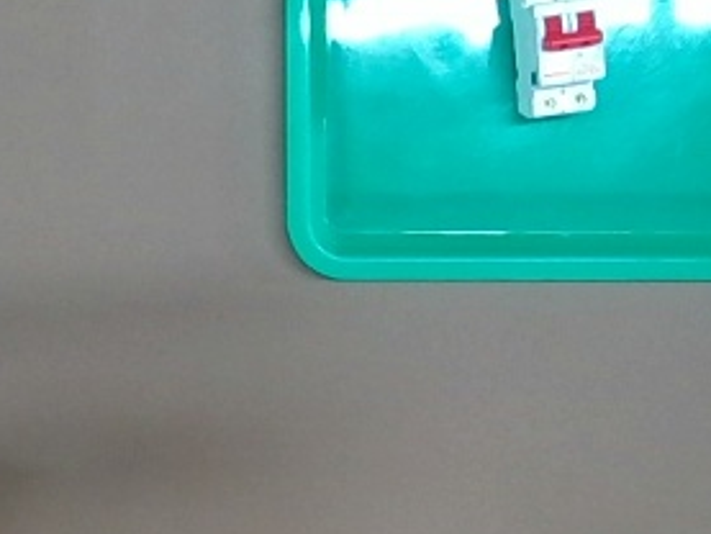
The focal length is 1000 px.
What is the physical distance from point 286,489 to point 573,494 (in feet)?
0.626

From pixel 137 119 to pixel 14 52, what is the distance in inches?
3.41

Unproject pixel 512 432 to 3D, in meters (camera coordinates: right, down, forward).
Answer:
(0.102, 0.109, 0.658)

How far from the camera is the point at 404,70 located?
0.621 m

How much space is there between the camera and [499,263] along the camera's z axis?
0.617m

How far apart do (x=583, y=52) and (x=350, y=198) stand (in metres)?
0.162

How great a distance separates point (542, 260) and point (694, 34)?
162 mm

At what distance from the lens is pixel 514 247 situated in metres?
0.626

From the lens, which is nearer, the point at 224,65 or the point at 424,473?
the point at 224,65

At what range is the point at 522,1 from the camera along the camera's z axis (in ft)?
1.932

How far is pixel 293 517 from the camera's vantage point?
662mm

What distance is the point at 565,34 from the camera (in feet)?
1.870

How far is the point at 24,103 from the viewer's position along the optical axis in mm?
615

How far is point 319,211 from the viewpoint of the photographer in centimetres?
61.5

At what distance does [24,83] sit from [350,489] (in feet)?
1.103

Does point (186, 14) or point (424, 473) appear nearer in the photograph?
point (186, 14)

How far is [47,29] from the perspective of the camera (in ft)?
1.997

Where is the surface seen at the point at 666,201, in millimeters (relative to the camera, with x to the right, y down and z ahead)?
(192, -40, 638)

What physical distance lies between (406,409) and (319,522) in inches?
3.87

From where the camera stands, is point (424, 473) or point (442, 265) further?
point (424, 473)

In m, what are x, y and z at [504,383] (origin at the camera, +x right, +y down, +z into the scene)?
(0.096, 0.076, 0.652)
